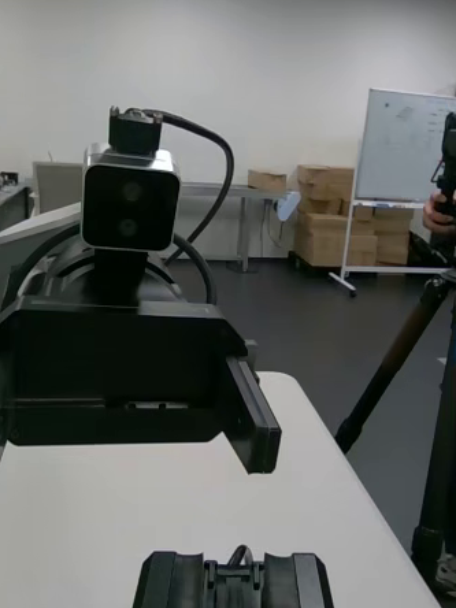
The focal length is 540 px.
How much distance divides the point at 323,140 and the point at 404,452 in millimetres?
3701

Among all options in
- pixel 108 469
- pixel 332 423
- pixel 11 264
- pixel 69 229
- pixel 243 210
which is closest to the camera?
pixel 69 229

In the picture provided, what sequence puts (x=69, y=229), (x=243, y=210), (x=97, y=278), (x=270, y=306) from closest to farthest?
(x=97, y=278)
(x=69, y=229)
(x=270, y=306)
(x=243, y=210)

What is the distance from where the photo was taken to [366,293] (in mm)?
5056

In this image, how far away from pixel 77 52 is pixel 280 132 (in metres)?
1.972

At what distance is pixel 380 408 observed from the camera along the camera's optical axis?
286.2cm

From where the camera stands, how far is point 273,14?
16.347 feet

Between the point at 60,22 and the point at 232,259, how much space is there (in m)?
2.632

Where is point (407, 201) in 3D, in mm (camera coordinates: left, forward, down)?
(-1647, 4907, -936)

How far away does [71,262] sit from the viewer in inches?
11.70

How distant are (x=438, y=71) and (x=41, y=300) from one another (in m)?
6.104

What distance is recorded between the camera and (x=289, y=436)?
994 mm

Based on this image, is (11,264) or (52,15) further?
(52,15)

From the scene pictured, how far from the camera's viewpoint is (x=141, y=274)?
0.286 m

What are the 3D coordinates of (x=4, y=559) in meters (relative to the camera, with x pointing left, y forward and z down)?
(0.274, 0.658, 0.314)

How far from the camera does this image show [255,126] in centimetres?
519.2

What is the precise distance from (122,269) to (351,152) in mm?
5517

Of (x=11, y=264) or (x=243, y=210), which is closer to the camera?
(x=11, y=264)

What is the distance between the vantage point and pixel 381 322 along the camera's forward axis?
4273 millimetres

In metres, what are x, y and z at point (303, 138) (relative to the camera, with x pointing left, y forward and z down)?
(-0.744, 5.306, -1.628)

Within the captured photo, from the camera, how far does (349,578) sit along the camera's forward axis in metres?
0.665

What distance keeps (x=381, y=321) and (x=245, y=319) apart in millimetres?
1107
